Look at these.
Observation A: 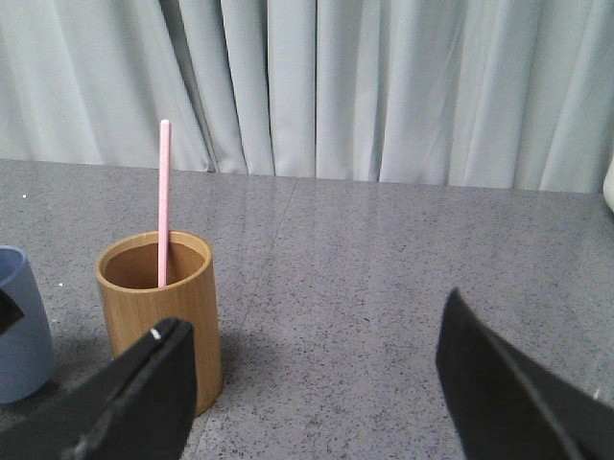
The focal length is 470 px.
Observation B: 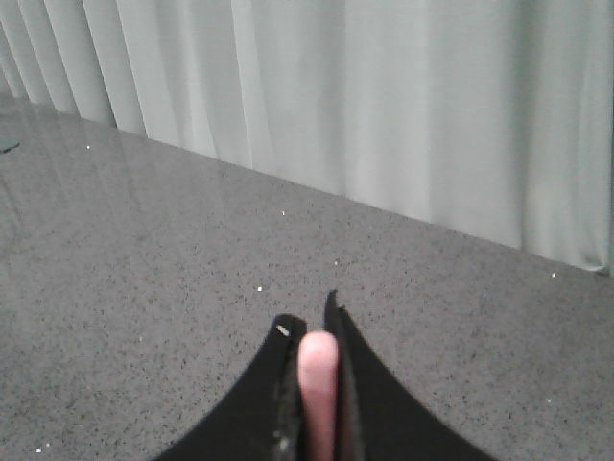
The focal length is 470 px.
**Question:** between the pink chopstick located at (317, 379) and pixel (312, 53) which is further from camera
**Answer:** pixel (312, 53)

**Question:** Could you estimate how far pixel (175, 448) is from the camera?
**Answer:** 6.4 centimetres

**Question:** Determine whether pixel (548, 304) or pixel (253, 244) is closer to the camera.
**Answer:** pixel (548, 304)

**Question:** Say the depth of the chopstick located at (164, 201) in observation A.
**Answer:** 36.5 centimetres

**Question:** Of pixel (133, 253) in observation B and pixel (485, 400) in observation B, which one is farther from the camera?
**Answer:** pixel (133, 253) in observation B

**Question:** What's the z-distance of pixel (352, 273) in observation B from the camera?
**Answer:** 54.5 centimetres

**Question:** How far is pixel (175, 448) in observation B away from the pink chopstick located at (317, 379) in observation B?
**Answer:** 3.3 centimetres

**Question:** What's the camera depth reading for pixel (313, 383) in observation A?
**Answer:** 40.9 centimetres

